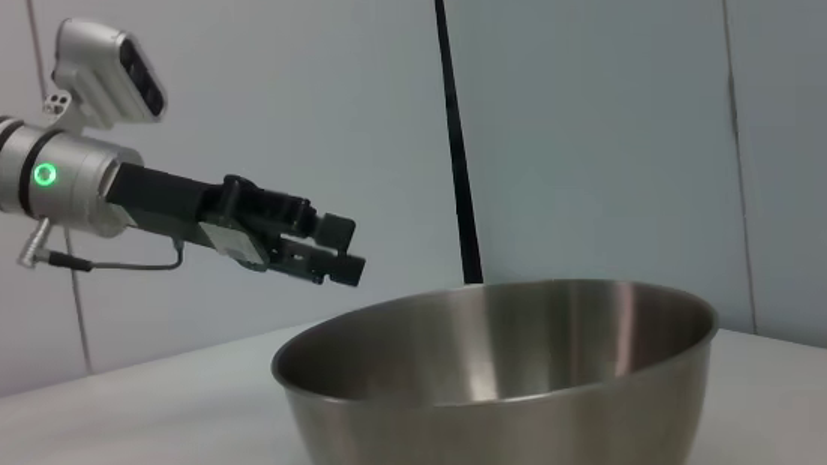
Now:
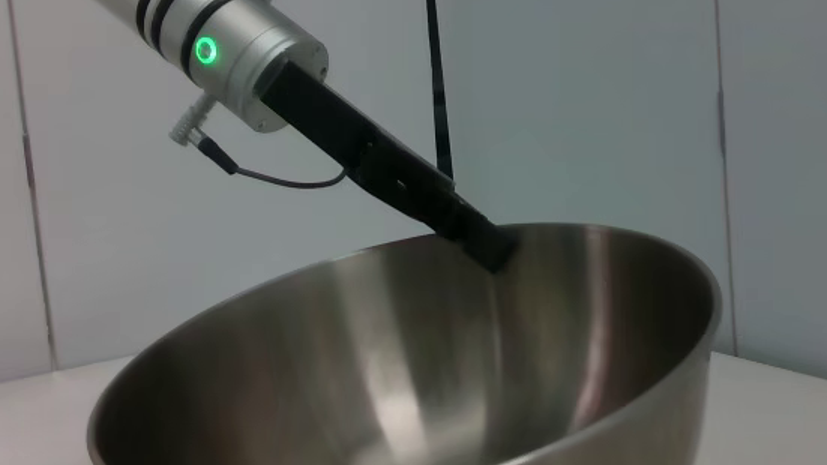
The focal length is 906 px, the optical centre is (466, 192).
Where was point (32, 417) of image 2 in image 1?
[73, 420]
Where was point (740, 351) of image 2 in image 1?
[759, 330]
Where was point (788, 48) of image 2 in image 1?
[796, 31]
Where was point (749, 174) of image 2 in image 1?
[762, 156]
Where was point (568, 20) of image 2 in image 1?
[576, 13]
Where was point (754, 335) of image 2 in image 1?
[772, 313]
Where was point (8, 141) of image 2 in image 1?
hidden
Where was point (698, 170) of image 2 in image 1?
[711, 154]
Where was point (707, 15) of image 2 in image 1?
[715, 3]
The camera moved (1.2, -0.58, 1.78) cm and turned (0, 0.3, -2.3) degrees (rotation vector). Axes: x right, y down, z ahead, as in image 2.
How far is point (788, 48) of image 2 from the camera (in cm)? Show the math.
Match in image 1: (796, 31)
Lens distortion: small
Corrected for the turn = (796, 31) rotated by (0, -0.3, 2.3) degrees = (797, 45)
Disparity in x = 797 - 788 = 9 px, too small to triangulate
Depth ~ 62.7 cm
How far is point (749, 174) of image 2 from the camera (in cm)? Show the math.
Match in image 1: (762, 156)
Lens distortion: small
Corrected for the turn = (762, 156) rotated by (0, -0.3, 2.3) degrees = (758, 168)
Disparity in x = 758 - 749 = 9 px, too small to triangulate
Depth ~ 67.3 cm
